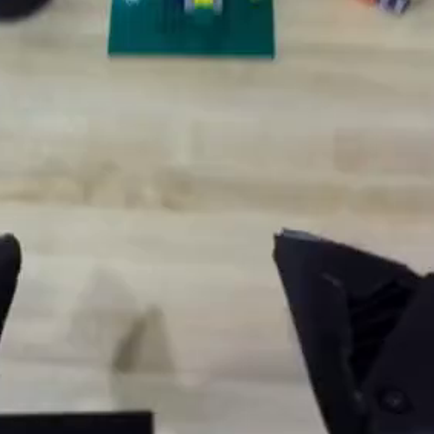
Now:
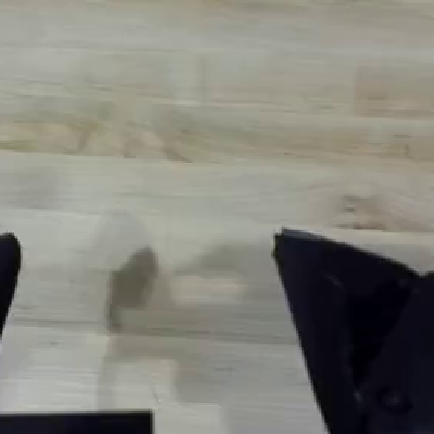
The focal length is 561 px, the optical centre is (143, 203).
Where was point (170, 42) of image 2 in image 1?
[168, 109]
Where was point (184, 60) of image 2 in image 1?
[180, 124]
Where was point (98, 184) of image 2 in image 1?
[101, 232]
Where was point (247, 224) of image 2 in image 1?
[239, 268]
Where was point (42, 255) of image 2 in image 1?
[49, 295]
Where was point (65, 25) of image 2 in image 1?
[74, 94]
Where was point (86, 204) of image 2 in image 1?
[89, 250]
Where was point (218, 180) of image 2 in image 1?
[212, 228]
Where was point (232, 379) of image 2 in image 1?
[229, 419]
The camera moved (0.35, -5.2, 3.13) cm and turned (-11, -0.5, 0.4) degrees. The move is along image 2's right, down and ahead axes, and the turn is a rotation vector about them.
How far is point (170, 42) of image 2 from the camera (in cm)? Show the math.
Match in image 1: (168, 109)
Lens distortion: small
Corrected for the turn = (168, 109) rotated by (11, 0.5, -0.4) degrees = (173, -7)
Shift in y = -7 - 42 = -49 px
Pixels from centre = -7 - 203 = -210 px
Depth = (focal length * move down - pixels from centre * move ahead) / shift = (561 * (-5.2) - (-210) * 3.13) / (-49) = (-2917.2 - (-657.3)) / (-49) = -2259.9 / (-49) = 46.1 cm
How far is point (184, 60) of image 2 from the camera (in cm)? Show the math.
Match in image 1: (180, 124)
Lens distortion: small
Corrected for the turn = (180, 124) rotated by (11, 0.5, -0.4) degrees = (186, 9)
Shift in y = 9 - 60 = -51 px
Pixels from centre = 9 - 203 = -194 px
Depth = (focal length * move down - pixels from centre * move ahead) / shift = (561 * (-5.2) - (-194) * 3.13) / (-51) = (-2917.2 - (-607.22)) / (-51) = -2309.98 / (-51) = 45.3 cm
